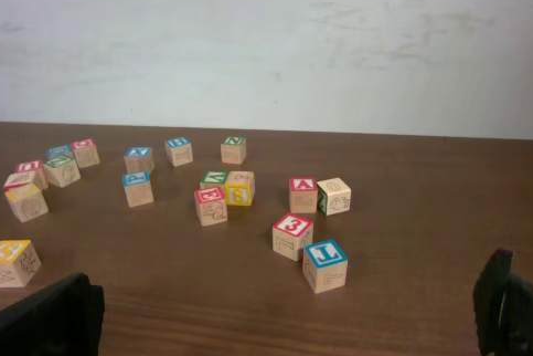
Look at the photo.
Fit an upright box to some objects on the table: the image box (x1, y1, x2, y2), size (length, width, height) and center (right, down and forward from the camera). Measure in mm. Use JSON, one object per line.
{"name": "wooden alphabet block", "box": [302, 240, 348, 293], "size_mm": [32, 28, 32], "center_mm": [51, 81, 325]}

